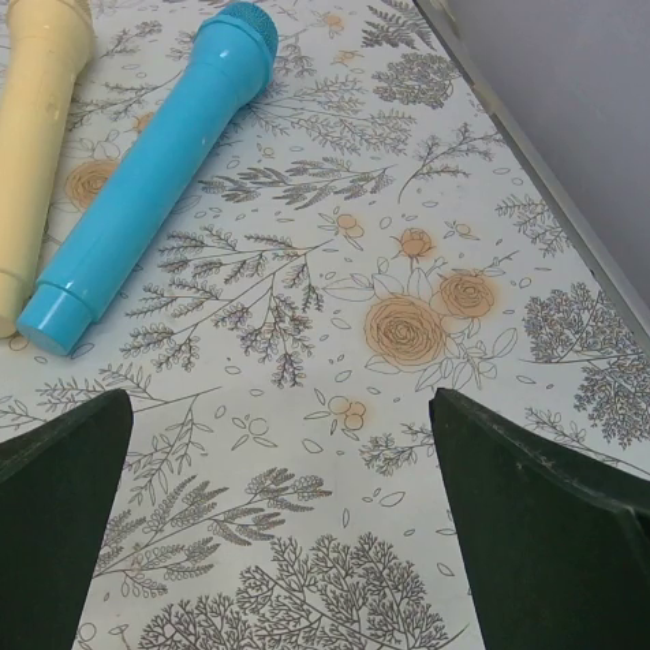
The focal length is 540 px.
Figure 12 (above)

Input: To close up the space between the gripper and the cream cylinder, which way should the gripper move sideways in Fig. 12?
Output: left
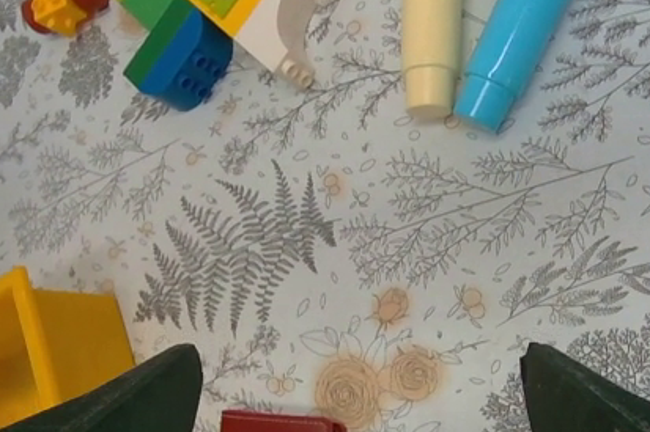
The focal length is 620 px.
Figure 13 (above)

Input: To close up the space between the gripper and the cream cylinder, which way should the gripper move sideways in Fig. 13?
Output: right
